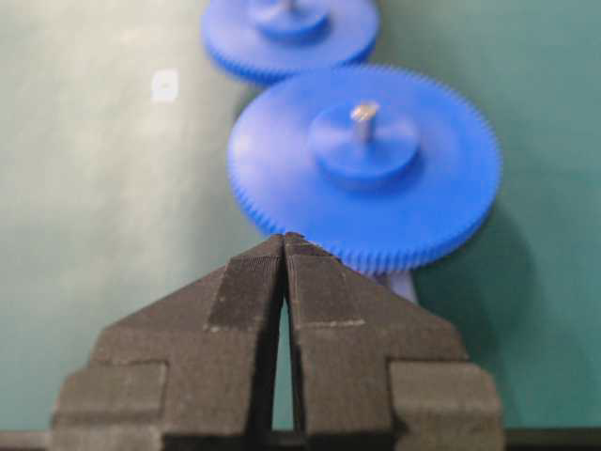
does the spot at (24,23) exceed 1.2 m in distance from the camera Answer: No.
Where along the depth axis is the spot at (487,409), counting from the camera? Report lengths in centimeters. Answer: 7.3
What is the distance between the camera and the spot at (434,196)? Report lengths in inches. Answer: 12.8
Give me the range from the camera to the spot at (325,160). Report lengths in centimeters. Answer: 32.9
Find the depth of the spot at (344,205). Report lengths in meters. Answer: 0.322
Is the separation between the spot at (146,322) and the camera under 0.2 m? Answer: Yes.
